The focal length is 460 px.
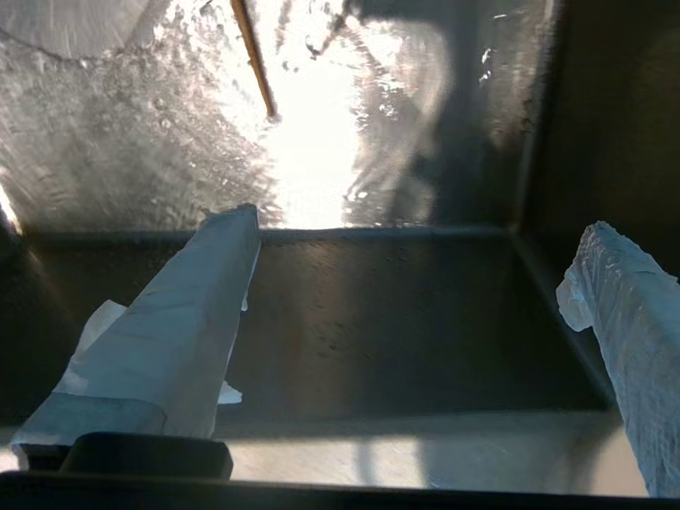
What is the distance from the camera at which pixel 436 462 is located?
0.269 m

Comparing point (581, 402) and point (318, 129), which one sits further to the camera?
point (318, 129)

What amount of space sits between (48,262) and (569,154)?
443mm

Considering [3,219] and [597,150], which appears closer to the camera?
[597,150]

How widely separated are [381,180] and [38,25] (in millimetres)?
284

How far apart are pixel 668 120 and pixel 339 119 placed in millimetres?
235

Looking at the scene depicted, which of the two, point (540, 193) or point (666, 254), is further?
point (540, 193)

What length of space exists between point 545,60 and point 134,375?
371 millimetres

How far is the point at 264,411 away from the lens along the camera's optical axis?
275 millimetres

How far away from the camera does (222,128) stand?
0.386 metres

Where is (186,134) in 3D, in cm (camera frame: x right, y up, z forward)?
(-12.6, 10.0, 38.9)

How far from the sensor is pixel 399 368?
0.976 feet

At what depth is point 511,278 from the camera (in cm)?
36.5

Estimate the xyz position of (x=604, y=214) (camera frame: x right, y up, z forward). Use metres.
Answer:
(0.174, 0.027, 0.286)

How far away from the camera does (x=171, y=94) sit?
0.374 meters

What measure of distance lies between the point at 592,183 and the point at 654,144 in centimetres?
6.3

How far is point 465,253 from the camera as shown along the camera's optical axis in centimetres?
39.4

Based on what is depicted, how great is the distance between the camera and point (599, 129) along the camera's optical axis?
0.287m

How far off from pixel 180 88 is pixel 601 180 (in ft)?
1.054

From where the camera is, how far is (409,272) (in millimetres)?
379

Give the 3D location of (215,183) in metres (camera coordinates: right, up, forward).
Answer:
(-0.107, 0.062, 0.407)
